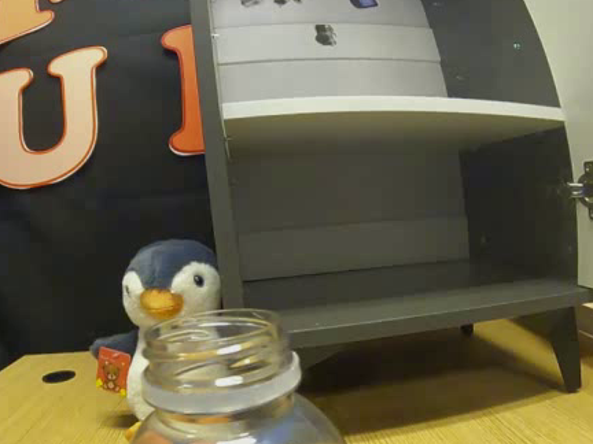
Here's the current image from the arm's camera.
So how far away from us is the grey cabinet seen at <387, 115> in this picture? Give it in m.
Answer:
0.365 m.
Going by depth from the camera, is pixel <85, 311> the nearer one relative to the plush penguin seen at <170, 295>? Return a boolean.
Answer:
False
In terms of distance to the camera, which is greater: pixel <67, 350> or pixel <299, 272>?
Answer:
Pixel <67, 350>.
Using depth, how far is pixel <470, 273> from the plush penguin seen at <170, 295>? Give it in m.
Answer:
0.343 m.
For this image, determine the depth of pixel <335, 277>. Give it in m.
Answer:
0.560 m.
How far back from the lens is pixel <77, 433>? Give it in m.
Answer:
0.392 m.
